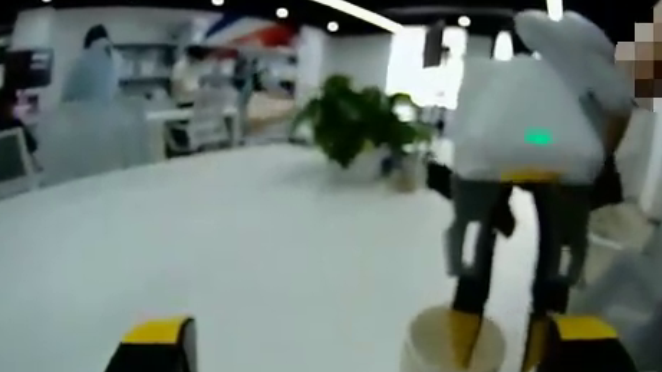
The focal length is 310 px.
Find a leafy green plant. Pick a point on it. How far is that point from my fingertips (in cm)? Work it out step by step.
Where the fingertips would meet: at (354, 308), depth ≈ 12.4 cm
Leafy green plant: at (352, 122), depth ≈ 76.1 cm
Ahead = object depth - fingertip depth = 76.1 - 12.4 = 63.7 cm
Right of the fingertips ≈ -1.8 cm
Down from the fingertips ≈ -22.0 cm
Straight-line distance = √(ahead² + right² + down²) = √(63.7² + (-1.8)² + (-22.0)²) = 67.4 cm
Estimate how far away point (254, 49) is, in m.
5.03
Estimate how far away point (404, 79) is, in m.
5.50
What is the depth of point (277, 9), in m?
5.12
